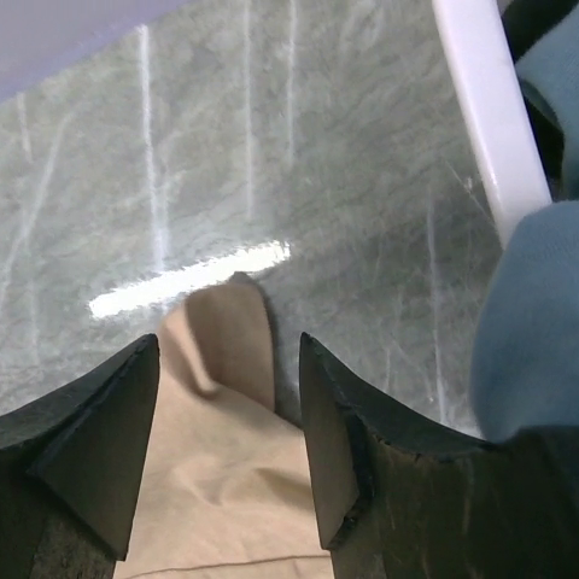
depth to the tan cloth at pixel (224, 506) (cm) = 21.7
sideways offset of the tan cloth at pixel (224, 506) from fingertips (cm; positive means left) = +0.3
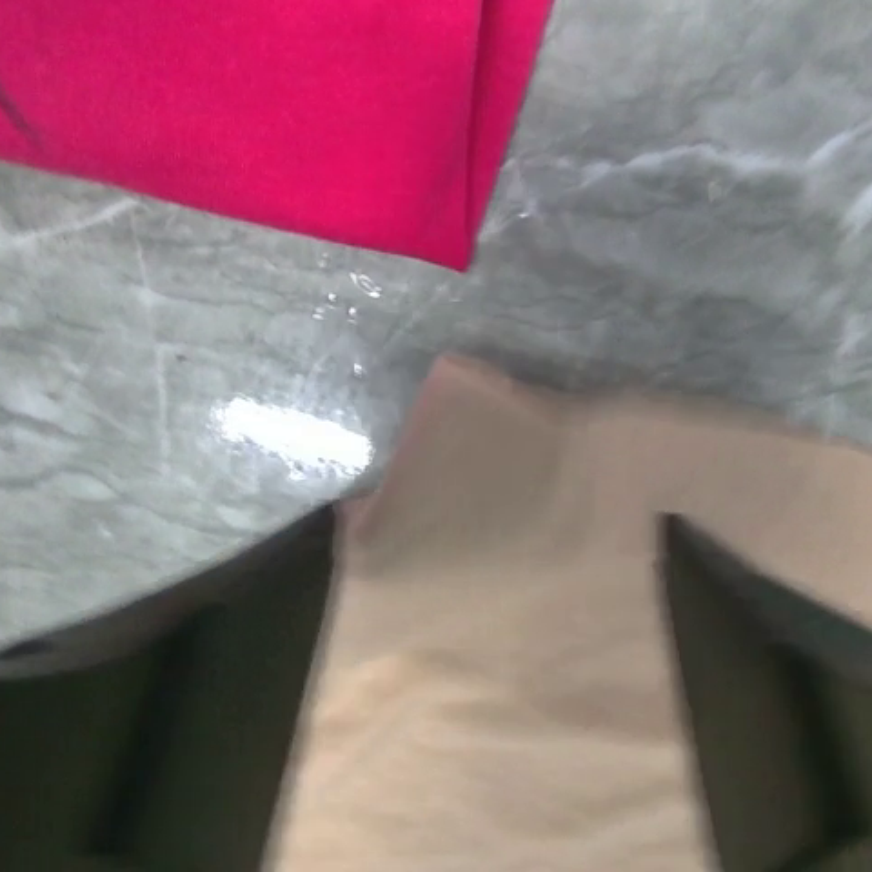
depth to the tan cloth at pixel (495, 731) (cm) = 21.3
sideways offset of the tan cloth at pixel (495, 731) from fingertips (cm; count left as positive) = +0.3
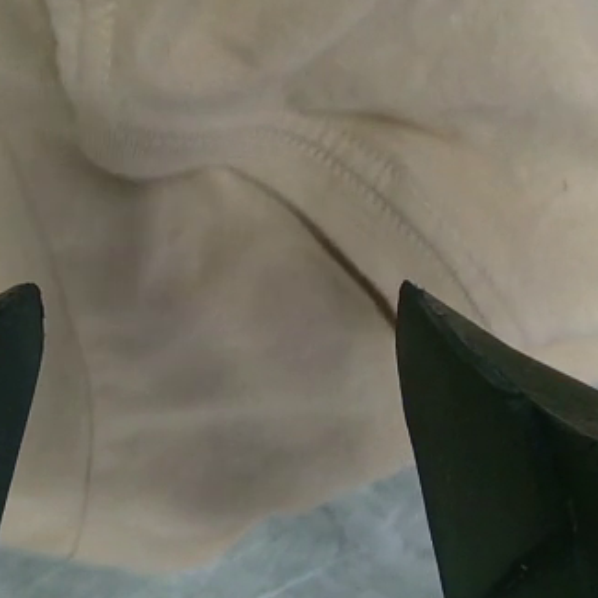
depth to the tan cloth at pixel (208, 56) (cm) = 14.0
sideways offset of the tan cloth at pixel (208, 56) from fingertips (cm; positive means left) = +0.1
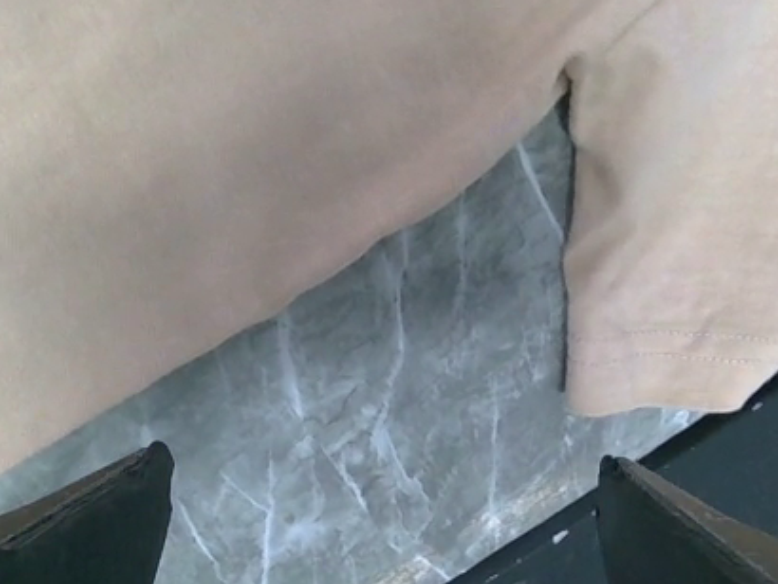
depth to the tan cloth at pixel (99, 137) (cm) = 14.2
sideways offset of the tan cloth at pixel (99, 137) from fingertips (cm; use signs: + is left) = +5.4
